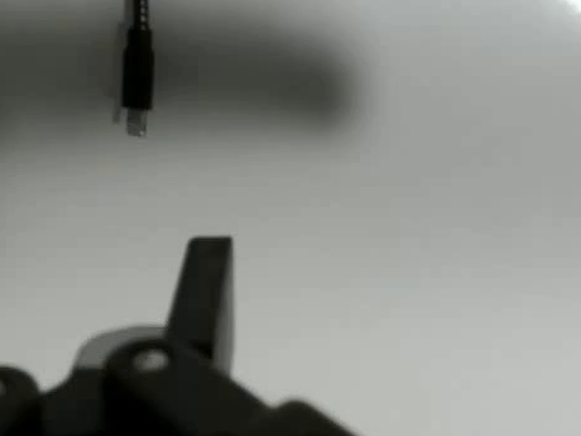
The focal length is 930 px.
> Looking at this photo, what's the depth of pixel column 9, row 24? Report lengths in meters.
Looks like 0.220 meters.
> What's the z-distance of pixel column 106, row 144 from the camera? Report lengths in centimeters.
23.6 centimeters from the camera.
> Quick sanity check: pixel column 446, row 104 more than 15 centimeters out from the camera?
Yes
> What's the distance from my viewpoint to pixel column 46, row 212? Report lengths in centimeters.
24.2 centimeters from the camera.
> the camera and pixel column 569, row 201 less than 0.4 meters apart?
Yes
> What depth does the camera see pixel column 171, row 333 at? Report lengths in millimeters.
Somewhere near 126 millimeters.
